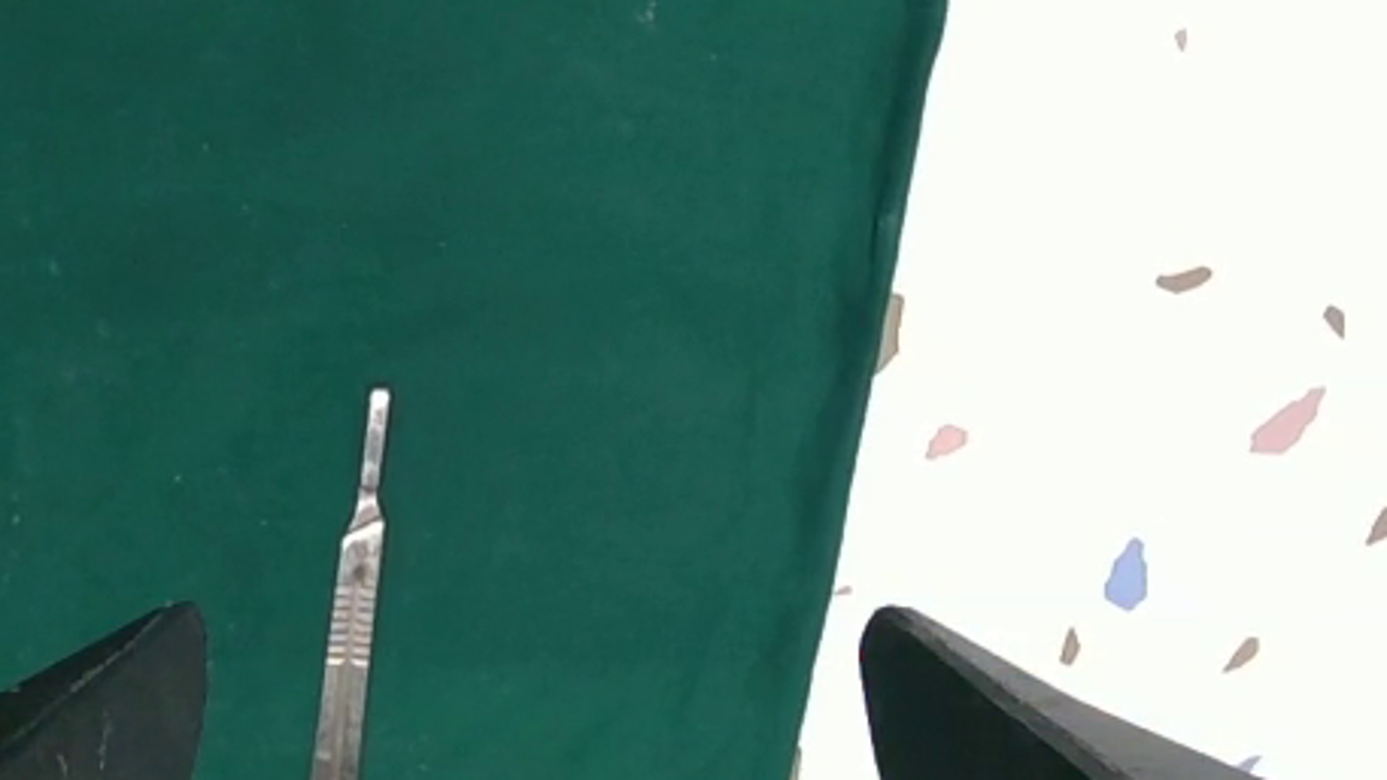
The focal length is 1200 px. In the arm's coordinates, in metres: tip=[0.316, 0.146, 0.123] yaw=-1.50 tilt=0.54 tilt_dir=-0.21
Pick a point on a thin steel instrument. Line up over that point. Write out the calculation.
Thin steel instrument: at (353, 608)
Where the gripper would land: (450, 396)
Error right in the picture ≈ -0.022 m
Error up in the picture ≈ -0.049 m
Picture right, in the arm's axes = (cos(yaw), sin(yaw)) = (cos(-1.50), sin(-1.50)) = (0.071, -0.997)
Picture up, in the arm's axes = (-sin(yaw), cos(yaw)) = (0.997, 0.071)
Move = error right × picture right + error up × picture up = -0.022 × (0.071, -0.997) + (-0.049) × (0.997, 0.071) = (-0.050, 0.018) m
New position = tip + move = (0.316, 0.146) + (-0.050, 0.018) = (0.266, 0.164) m
Length of the move = √((-0.050)² + 0.018²) = 0.053 m
Already lined up (within 0.02 m)? 0.053 ≥ 0.02, so no
